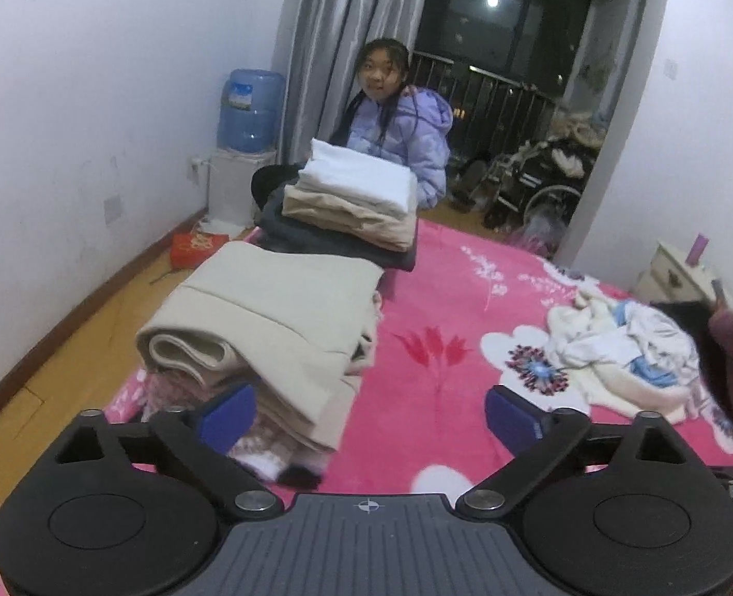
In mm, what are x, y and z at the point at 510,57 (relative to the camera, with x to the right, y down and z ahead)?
(1223, -2059, 2701)

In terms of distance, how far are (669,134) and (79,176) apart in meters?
2.44

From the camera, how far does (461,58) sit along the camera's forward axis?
2.78 meters

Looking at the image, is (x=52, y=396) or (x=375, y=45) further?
(x=375, y=45)

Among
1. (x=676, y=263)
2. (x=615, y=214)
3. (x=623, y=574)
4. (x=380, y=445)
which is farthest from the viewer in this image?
(x=615, y=214)

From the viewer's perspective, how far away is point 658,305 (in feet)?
3.35

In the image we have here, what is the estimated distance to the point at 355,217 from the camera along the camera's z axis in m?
0.61

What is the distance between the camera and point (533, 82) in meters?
2.77

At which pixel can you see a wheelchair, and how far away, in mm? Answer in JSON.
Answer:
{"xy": [539, 184], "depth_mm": 2103}

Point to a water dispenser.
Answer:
[247, 128]

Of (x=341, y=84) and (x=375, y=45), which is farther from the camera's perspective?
(x=341, y=84)

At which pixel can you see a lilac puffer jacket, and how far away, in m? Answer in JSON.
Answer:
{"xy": [410, 133], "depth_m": 1.174}

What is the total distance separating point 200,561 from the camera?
0.04m

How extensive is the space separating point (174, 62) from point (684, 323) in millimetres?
1877

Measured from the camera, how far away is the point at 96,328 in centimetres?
103.9

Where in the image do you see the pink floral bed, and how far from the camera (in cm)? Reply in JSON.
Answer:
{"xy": [436, 386], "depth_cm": 53.7}

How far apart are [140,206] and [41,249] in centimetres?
46.5

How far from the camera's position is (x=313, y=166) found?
2.058ft

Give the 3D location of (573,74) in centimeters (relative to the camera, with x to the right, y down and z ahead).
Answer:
(177.8, -193.8, 261.1)

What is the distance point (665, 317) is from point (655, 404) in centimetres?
24.9

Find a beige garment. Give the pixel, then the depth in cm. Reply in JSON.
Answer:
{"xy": [275, 314], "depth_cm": 39.4}

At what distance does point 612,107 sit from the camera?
199.4cm
